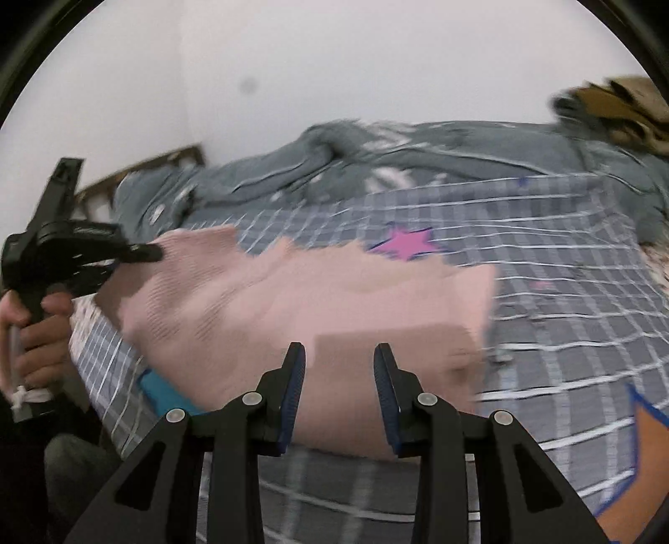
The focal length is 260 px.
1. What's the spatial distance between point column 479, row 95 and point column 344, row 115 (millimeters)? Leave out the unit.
488
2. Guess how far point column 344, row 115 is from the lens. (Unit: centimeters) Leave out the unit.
80
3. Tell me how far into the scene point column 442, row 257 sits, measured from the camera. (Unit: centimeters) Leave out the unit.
32
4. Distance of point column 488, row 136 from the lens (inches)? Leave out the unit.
17
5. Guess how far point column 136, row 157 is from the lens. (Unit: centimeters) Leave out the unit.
79
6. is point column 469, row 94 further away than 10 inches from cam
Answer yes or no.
Yes
